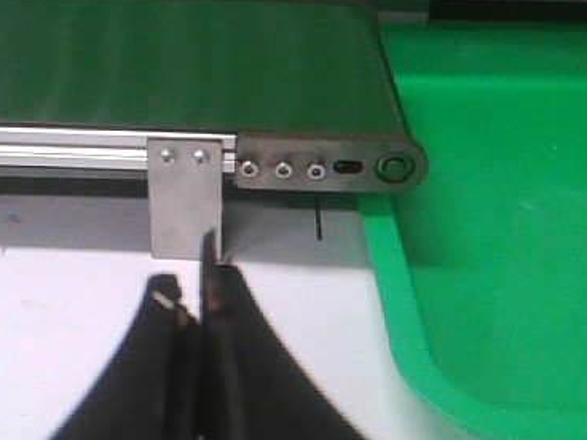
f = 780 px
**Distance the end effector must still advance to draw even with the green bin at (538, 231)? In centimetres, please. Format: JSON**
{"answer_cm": 24.5}

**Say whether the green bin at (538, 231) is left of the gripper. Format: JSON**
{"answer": false}

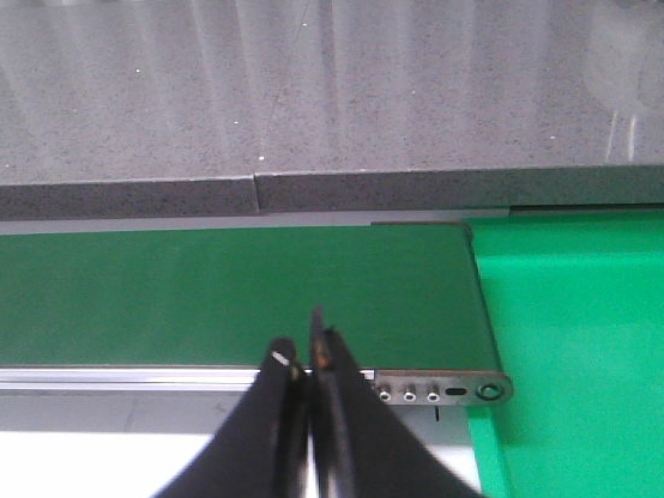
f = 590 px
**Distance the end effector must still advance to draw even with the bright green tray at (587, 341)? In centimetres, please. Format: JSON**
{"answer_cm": 29.5}

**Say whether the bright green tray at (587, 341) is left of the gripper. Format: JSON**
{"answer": false}

